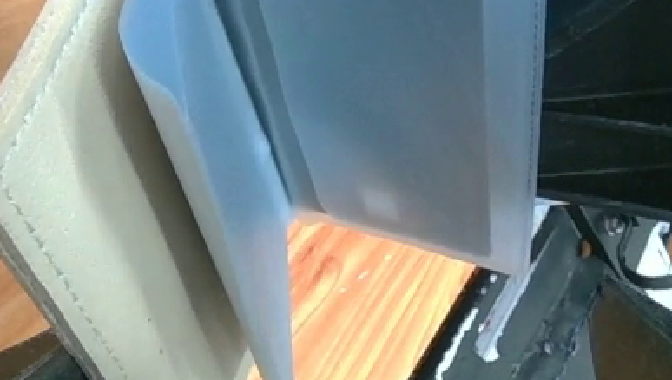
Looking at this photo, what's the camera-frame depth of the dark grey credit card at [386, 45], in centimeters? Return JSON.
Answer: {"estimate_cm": 11.5}
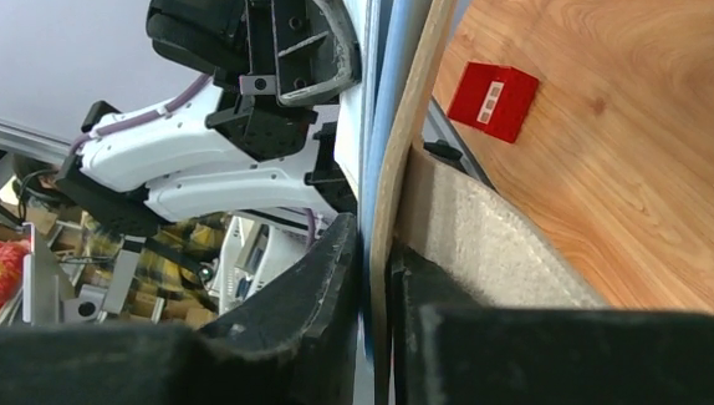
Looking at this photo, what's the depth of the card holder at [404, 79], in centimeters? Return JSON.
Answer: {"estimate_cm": 11.2}
